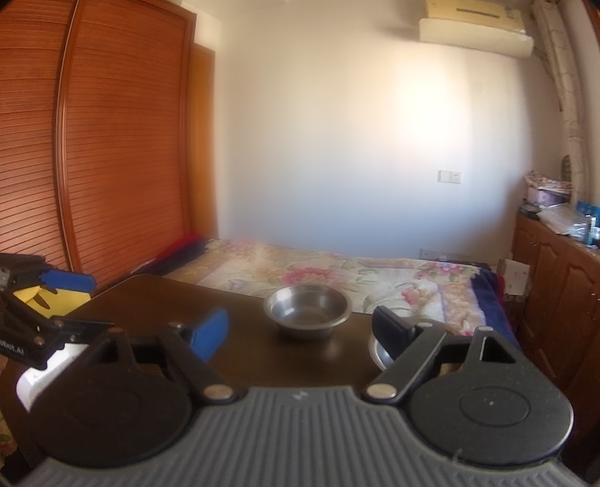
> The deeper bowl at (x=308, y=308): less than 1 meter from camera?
Yes.
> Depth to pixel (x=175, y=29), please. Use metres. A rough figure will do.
Approximately 1.0 meters.
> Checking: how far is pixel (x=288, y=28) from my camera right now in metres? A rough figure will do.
Approximately 1.8 meters.
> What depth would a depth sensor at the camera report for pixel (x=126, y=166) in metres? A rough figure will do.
Approximately 1.0 meters.
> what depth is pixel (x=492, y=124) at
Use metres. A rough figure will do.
Approximately 1.5 meters.
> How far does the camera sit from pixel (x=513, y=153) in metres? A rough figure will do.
Approximately 1.5 meters.
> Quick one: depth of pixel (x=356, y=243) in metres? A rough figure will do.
Approximately 2.1 meters.
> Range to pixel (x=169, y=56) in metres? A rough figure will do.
Approximately 1.0 meters.
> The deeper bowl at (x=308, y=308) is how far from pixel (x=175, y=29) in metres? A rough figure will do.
Approximately 1.5 meters.
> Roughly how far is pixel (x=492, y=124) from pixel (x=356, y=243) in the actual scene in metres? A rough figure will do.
Approximately 1.4 meters.
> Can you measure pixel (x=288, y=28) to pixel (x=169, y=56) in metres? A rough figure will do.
Approximately 1.3 meters.
